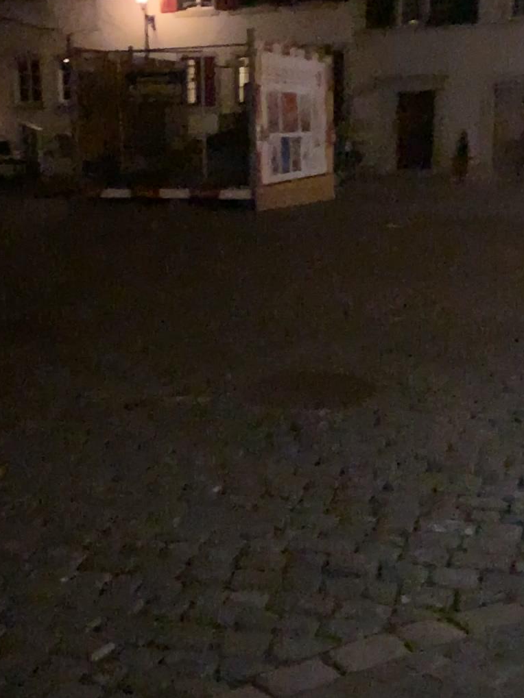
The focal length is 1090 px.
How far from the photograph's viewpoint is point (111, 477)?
4.35 m

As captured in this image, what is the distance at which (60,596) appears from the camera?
131 inches

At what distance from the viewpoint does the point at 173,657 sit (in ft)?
9.69

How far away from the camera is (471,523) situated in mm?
3827

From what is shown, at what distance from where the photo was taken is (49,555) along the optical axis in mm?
3629

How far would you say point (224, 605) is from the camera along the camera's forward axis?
326cm

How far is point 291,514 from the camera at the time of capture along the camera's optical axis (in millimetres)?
3967

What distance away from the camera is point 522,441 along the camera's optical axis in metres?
4.71

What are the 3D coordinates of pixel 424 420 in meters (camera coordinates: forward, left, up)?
(5.02, -0.75, -0.33)

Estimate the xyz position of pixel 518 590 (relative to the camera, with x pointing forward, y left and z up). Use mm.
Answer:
(3287, -767, -728)

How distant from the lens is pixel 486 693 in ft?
8.89
